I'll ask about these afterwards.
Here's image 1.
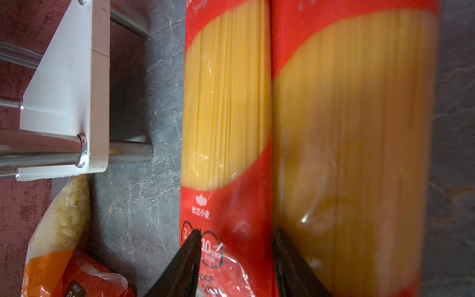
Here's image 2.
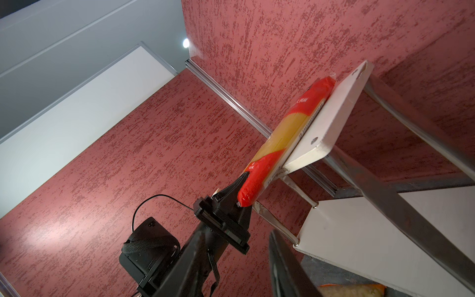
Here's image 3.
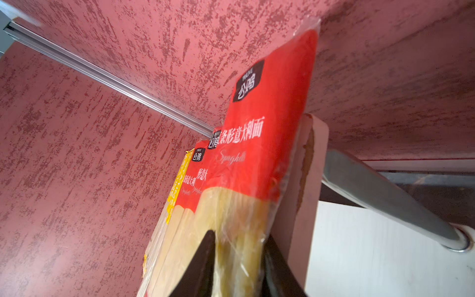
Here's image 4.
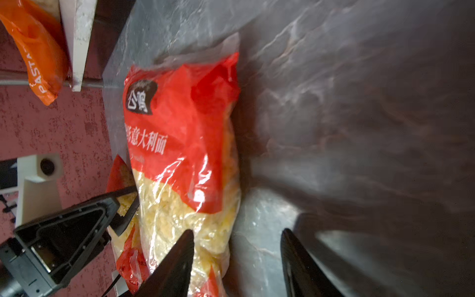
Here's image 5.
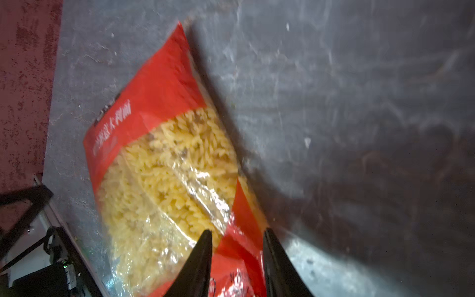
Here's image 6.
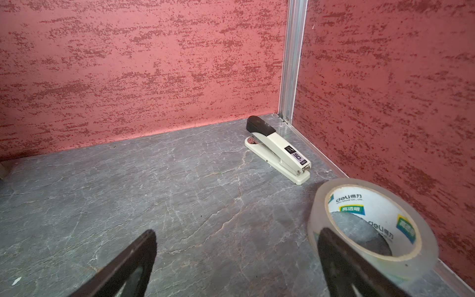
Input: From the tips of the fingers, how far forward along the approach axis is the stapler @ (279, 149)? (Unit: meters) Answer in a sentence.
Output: The forward distance from the fingertips along the approach axis to the stapler @ (279, 149) is 0.188 m.
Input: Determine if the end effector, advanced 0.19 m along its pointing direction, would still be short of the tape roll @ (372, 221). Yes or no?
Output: No.
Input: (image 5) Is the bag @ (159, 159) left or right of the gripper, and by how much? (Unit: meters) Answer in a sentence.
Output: The lateral offset of the bag @ (159, 159) from the gripper fingertips is 0.056 m left.
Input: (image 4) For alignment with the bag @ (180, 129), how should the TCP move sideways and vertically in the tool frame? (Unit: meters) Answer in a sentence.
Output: The horizontal and vertical correction to target the bag @ (180, 129) is 0.032 m left and 0.049 m up.
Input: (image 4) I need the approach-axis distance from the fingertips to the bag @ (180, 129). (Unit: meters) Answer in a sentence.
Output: Moving straight along its axis, the tool tip reaches the level of the bag @ (180, 129) after 0.035 m.
